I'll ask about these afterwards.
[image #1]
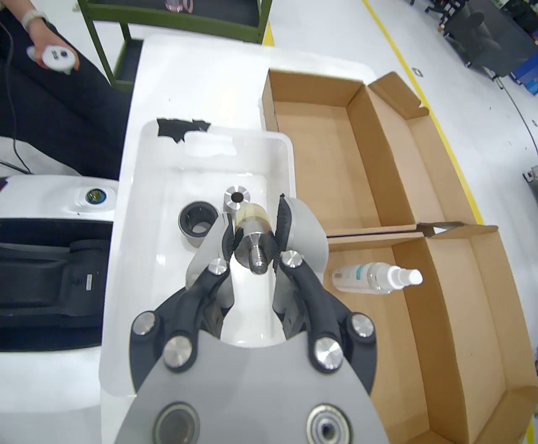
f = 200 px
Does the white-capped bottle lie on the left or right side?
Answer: right
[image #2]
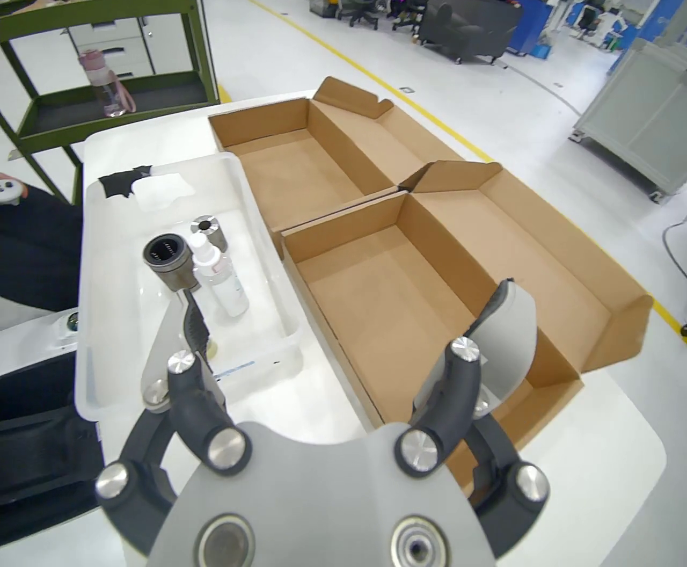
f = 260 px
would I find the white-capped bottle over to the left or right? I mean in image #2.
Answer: left
